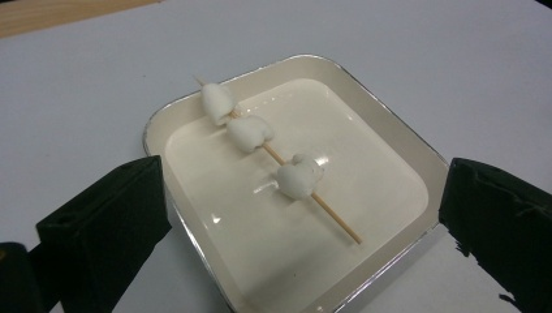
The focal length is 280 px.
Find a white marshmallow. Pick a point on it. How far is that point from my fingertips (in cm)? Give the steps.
Where the fingertips would meet: at (301, 172), depth ≈ 11.2 cm
White marshmallow: at (250, 131), depth ≈ 17.4 cm
Ahead = object depth - fingertip depth = 17.4 - 11.2 = 6.2 cm
Right of the fingertips ≈ -2.6 cm
Down from the fingertips ≈ -2.2 cm
Straight-line distance = √(ahead² + right² + down²) = √(6.2² + (-2.6)² + (-2.2)²) = 7.1 cm
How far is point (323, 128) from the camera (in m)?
0.20
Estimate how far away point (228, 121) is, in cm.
18.1
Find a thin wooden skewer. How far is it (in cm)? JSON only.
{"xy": [234, 114], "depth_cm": 18.4}
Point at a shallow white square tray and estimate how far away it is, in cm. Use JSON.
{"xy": [288, 265], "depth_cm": 14.8}
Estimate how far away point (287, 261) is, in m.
0.15
